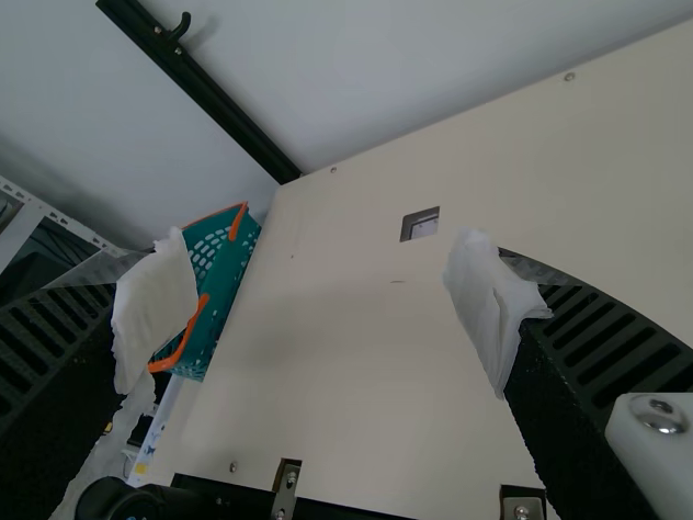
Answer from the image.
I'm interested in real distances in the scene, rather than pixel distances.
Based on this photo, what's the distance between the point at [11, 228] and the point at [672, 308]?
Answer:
About 137.4 centimeters, straight-line.
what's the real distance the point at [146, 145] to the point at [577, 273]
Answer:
The distance is about 96.6 centimeters.
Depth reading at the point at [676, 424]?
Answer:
The camera is 5.8 centimeters from the point at [676, 424].
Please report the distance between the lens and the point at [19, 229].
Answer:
Maybe 111.5 centimeters.
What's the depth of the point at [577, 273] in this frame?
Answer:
It's 45.2 centimeters away.
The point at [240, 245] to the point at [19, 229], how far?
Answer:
About 69.5 centimeters, straight-line.
